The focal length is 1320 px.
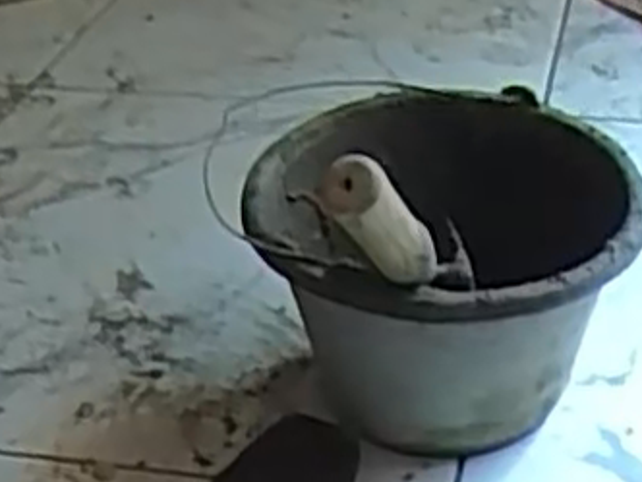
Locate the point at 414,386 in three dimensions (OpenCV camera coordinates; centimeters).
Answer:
(5.7, 8.8, 79.8)

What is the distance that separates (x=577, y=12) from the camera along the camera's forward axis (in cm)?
138.2

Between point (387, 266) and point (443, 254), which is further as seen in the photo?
point (443, 254)

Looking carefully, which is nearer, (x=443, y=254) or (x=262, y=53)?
(x=443, y=254)

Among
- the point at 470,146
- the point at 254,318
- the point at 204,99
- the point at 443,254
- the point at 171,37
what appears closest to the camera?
the point at 443,254

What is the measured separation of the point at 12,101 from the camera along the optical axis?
1.305 metres

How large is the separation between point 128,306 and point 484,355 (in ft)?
1.087

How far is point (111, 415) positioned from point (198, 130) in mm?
389

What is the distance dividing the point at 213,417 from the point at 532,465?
0.212m

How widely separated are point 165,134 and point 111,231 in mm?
158

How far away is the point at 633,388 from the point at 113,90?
2.139 feet

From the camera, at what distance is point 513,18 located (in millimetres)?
1395

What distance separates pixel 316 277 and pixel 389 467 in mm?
166

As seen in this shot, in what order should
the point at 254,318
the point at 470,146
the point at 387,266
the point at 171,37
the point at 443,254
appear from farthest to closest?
the point at 171,37
the point at 254,318
the point at 470,146
the point at 443,254
the point at 387,266

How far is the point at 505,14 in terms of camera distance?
141.1 cm

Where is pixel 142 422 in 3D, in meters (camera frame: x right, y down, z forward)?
(-0.117, 0.120, 0.878)

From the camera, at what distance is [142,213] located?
110.0cm

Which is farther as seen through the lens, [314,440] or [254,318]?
[254,318]

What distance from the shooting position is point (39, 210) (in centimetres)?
112.4

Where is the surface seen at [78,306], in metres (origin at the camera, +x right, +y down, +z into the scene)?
(-0.181, 0.049, 0.999)

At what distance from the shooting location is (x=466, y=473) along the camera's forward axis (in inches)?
32.09

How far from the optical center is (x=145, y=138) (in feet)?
3.995

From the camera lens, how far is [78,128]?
1252 mm
